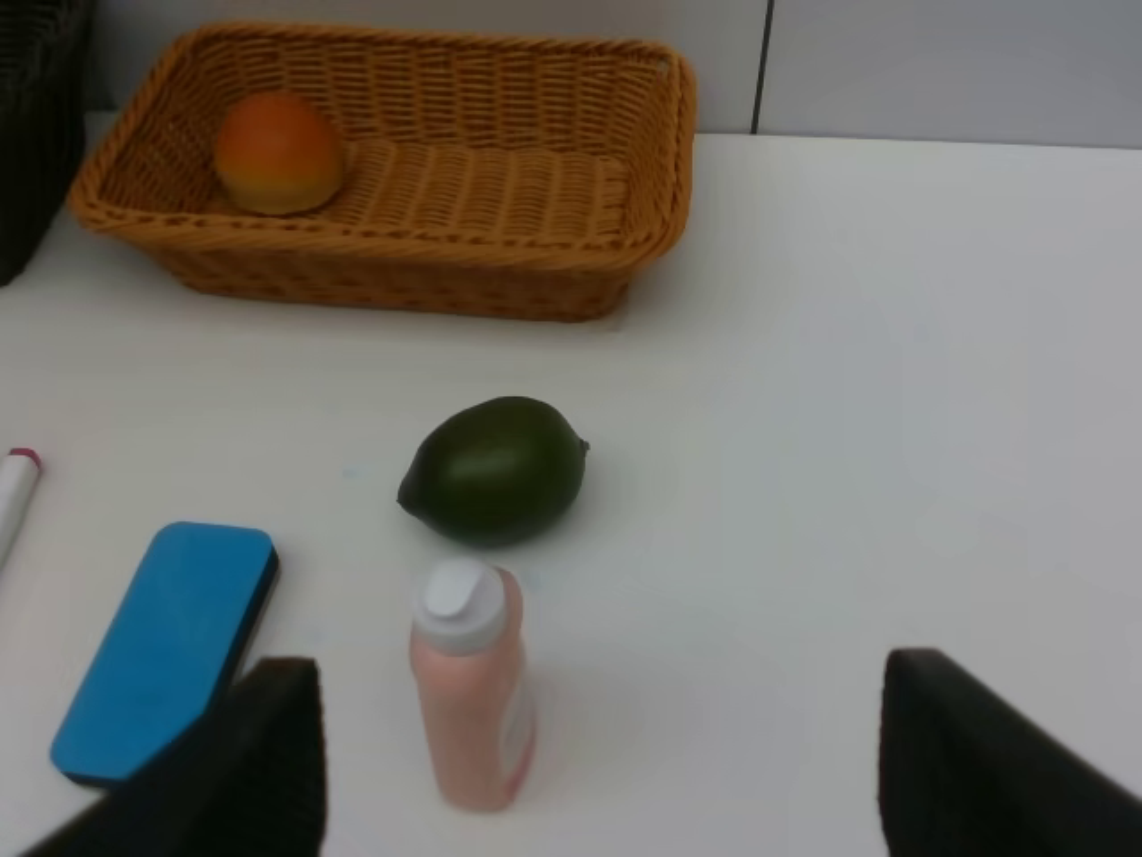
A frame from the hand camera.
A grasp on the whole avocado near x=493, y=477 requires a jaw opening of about 6cm.
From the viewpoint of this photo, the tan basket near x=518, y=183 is 60cm away.
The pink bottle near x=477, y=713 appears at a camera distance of 32cm.
